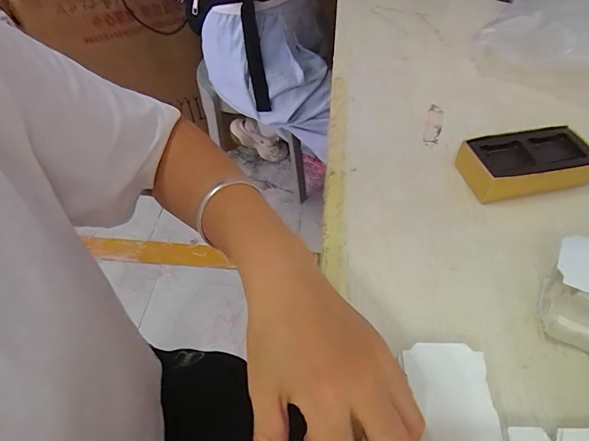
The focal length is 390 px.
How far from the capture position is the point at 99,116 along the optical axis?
0.261 meters

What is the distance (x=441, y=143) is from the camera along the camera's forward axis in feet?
1.281

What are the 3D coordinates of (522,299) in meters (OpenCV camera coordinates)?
(0.173, 0.059, 0.286)

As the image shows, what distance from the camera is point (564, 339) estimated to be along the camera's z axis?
0.258 meters

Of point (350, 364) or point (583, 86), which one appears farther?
point (583, 86)

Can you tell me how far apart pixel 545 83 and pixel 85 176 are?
1.625 ft

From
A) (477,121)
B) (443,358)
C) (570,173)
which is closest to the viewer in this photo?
(443,358)

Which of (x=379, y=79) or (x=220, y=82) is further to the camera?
(x=220, y=82)

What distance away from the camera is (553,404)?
0.241m

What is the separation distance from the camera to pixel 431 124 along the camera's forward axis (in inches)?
16.25

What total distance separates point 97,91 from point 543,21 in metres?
0.460

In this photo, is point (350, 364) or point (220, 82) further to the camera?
point (220, 82)

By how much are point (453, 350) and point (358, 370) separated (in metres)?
0.095

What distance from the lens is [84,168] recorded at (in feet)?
0.848

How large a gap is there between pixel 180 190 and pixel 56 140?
0.309 feet

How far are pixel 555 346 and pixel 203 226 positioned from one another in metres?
0.261

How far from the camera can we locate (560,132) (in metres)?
0.351

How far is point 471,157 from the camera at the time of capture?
1.119 feet

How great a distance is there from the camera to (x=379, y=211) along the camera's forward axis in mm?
340

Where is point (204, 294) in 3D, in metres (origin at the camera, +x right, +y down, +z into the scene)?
(-0.248, 0.204, 1.104)

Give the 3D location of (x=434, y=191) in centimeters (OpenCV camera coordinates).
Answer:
(13.2, -2.8, 35.4)

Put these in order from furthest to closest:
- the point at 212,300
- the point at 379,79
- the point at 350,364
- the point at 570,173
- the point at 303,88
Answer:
1. the point at 212,300
2. the point at 303,88
3. the point at 379,79
4. the point at 570,173
5. the point at 350,364

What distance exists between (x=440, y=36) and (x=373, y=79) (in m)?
0.138
